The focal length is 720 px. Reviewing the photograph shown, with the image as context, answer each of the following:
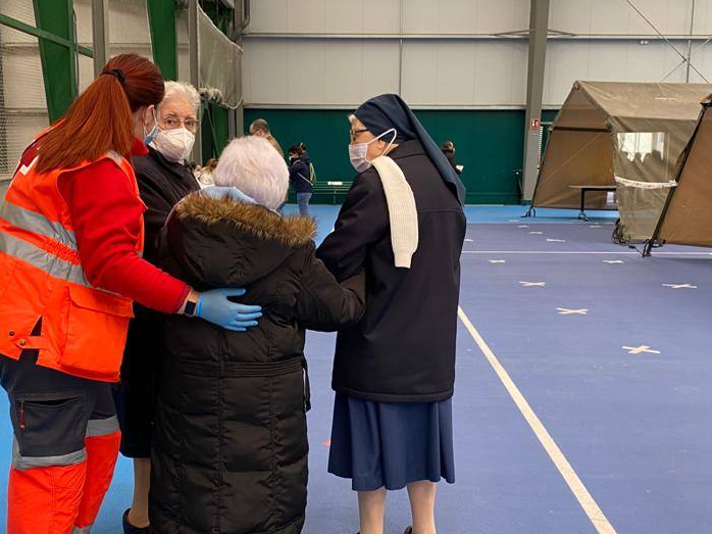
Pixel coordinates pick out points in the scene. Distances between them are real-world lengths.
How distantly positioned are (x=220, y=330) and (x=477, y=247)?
9.45 m

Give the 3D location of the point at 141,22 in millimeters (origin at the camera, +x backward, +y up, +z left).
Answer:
(-10773, 3617, 3193)

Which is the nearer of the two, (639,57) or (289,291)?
(289,291)

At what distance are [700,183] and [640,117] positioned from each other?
3.00m

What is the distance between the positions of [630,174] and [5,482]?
1145 cm

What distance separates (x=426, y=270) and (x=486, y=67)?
688 inches

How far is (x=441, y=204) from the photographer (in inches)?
92.3

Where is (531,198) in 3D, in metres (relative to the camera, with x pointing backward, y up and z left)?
(-17.73, 1.66, -4.28)

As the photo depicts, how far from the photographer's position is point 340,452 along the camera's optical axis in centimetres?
248

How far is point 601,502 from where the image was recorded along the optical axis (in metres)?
3.01

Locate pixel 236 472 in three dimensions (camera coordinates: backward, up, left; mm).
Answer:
(-2012, -579, 338)

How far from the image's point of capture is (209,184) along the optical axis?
2.17 meters

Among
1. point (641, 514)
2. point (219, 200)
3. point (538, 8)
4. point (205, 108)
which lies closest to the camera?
point (219, 200)

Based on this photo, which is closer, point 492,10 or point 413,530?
point 413,530

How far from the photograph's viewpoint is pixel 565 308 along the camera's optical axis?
22.3ft

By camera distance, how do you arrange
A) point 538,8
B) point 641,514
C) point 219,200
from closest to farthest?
point 219,200
point 641,514
point 538,8

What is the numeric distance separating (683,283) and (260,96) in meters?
13.1

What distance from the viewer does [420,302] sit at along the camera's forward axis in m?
2.34

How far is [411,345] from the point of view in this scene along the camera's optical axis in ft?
7.65

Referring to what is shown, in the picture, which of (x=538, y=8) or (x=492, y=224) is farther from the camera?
(x=538, y=8)

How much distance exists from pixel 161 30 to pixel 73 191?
1161 centimetres

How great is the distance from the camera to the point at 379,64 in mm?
18542

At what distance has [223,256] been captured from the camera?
1940mm
